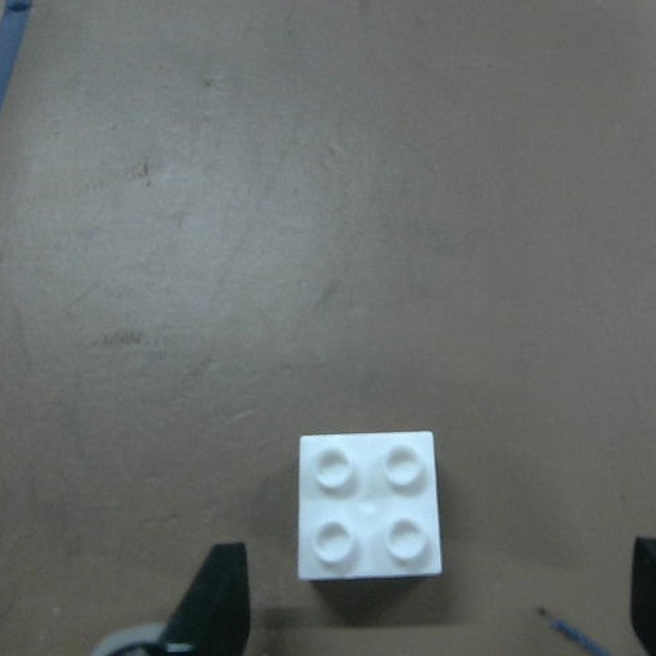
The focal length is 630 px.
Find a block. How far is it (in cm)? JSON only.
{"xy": [366, 485], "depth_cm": 14.3}
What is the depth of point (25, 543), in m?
0.157
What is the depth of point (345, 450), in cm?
14.4
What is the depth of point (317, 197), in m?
0.194
